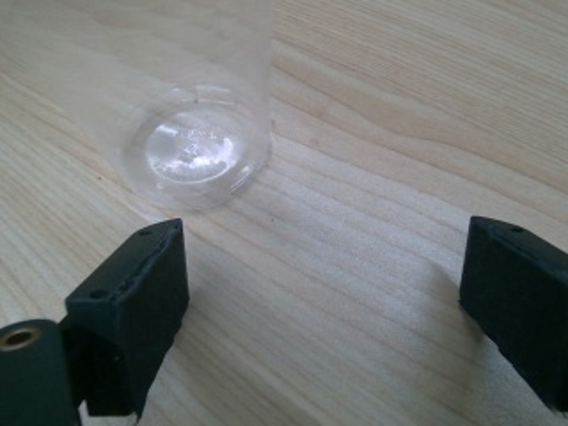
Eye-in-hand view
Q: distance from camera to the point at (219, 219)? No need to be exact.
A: 12cm
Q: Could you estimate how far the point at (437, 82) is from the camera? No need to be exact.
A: 14cm
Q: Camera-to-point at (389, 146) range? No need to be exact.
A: 13cm
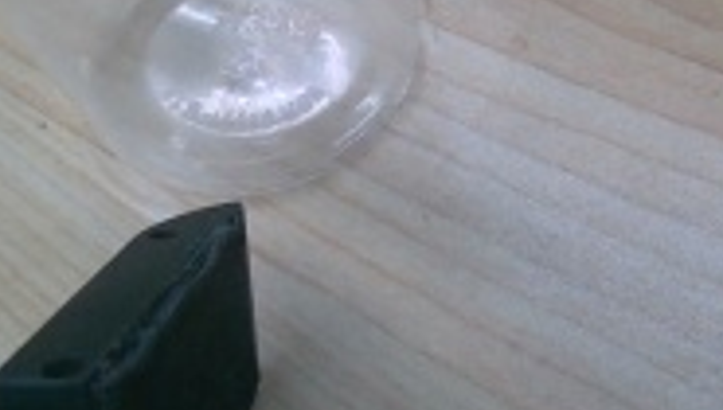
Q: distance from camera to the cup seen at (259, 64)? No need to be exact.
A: 13cm
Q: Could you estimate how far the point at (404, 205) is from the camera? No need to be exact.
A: 12cm
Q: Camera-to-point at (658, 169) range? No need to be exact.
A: 11cm
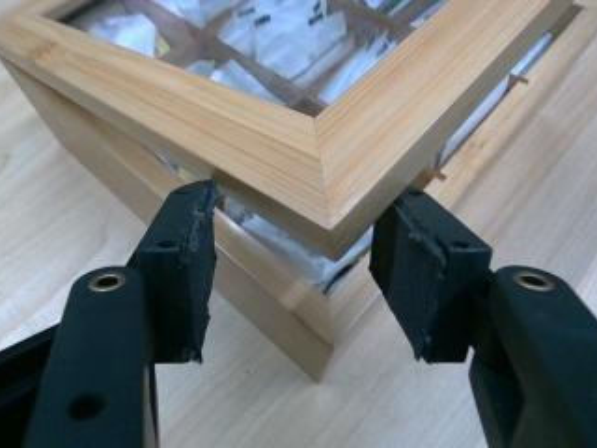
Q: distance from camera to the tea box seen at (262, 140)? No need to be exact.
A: 11cm
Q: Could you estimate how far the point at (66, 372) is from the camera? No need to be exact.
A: 5cm
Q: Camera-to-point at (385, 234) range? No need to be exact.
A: 10cm
